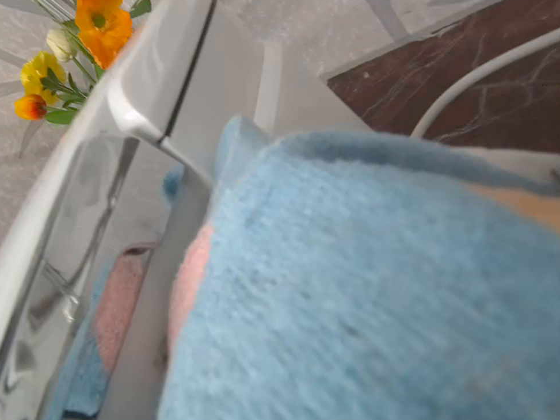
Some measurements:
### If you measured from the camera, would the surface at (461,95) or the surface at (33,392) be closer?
surface at (33,392)

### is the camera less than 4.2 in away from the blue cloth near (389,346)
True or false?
true

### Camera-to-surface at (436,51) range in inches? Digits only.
15.7

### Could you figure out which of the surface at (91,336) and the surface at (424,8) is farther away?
surface at (424,8)

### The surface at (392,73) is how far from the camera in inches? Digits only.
17.0

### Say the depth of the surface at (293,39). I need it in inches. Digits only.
21.2

